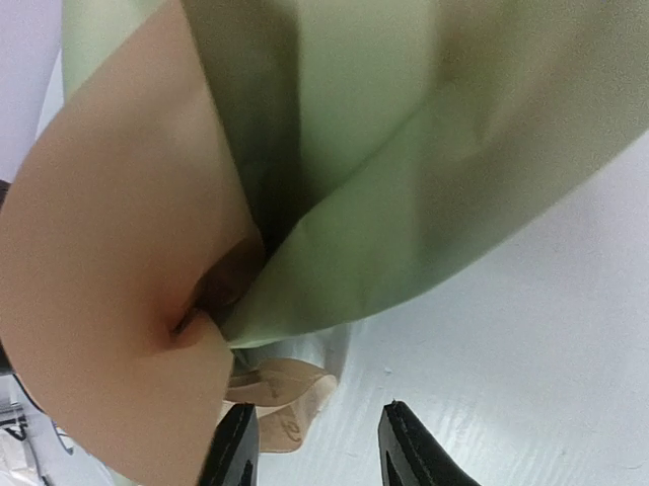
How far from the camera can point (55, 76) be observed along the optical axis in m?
0.402

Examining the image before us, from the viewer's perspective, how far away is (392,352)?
0.135 metres

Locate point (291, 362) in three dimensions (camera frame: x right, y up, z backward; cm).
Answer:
(-1.2, -5.5, -15.3)

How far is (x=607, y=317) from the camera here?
93 millimetres

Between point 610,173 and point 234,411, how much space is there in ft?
0.479

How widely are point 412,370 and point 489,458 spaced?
52 mm

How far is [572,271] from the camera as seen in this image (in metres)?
0.101

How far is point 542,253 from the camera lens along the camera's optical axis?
107 millimetres

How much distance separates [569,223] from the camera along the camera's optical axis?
0.333 ft

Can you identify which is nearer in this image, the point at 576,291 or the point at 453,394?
the point at 576,291

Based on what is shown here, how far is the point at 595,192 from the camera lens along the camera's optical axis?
0.315ft

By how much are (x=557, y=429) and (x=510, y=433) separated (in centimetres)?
1.9

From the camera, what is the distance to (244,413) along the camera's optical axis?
8.7 centimetres

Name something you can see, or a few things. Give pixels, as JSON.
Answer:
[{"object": "olive paper", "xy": [426, 203]}]

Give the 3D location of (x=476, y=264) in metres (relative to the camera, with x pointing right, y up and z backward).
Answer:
(0.058, -0.008, -0.119)

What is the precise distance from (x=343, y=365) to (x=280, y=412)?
3.5 cm

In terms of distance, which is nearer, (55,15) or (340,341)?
(340,341)
